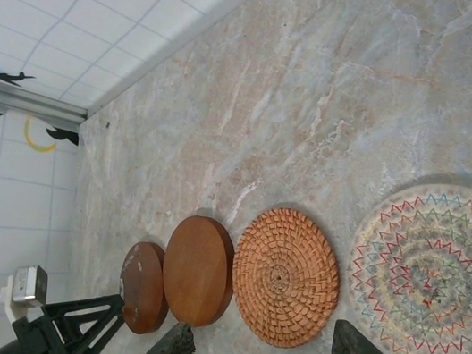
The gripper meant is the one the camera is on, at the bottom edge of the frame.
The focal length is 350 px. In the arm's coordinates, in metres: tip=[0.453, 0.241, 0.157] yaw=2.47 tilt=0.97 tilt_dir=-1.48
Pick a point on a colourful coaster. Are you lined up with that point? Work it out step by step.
Colourful coaster: at (443, 279)
Spot straight below the gripper: (441, 308)
Error right in the image ≈ 0.003 m
Error up in the image ≈ 0.016 m
Image right, in the arm's axes = (cos(yaw), sin(yaw)) = (cos(2.47), sin(2.47)) = (-0.783, 0.622)
Image up, in the arm's axes = (-sin(yaw), cos(yaw)) = (-0.622, -0.783)
Move = error right × image right + error up × image up = 0.003 × (-0.783, 0.622) + 0.016 × (-0.622, -0.783) = (-0.012, -0.011) m
Goal = tip + move = (0.453, 0.241) + (-0.012, -0.011) = (0.441, 0.230) m
Length of the move = √((-0.012)² + (-0.011)²) = 0.016 m
Lined up (within 0.02 m)? 0.016 < 0.02, so yes
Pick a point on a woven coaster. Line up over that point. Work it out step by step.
Woven coaster: at (285, 276)
Spot straight below the gripper: (441, 308)
Error right in the image ≈ -0.112 m
Error up in the image ≈ 0.018 m
Image right, in the arm's axes = (cos(yaw), sin(yaw)) = (cos(2.47), sin(2.47)) = (-0.783, 0.622)
Image up, in the arm's axes = (-sin(yaw), cos(yaw)) = (-0.622, -0.783)
Move = error right × image right + error up × image up = -0.112 × (-0.783, 0.622) + 0.018 × (-0.622, -0.783) = (0.077, -0.084) m
Goal = tip + move = (0.453, 0.241) + (0.077, -0.084) = (0.530, 0.157) m
Length of the move = √(0.077² + (-0.084)²) = 0.114 m
Lined up before the move (within 0.02 m)? 0.114 ≥ 0.02, so no
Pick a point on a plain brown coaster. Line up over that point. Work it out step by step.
Plain brown coaster: at (198, 270)
Spot straight below the gripper: (441, 308)
Error right in the image ≈ -0.218 m
Error up in the image ≈ 0.025 m
Image right, in the arm's axes = (cos(yaw), sin(yaw)) = (cos(2.47), sin(2.47)) = (-0.783, 0.622)
Image up, in the arm's axes = (-sin(yaw), cos(yaw)) = (-0.622, -0.783)
Move = error right × image right + error up × image up = -0.218 × (-0.783, 0.622) + 0.025 × (-0.622, -0.783) = (0.155, -0.155) m
Goal = tip + move = (0.453, 0.241) + (0.155, -0.155) = (0.608, 0.086) m
Length of the move = √(0.155² + (-0.155)²) = 0.219 m
Lined up before the move (within 0.02 m)? 0.219 ≥ 0.02, so no
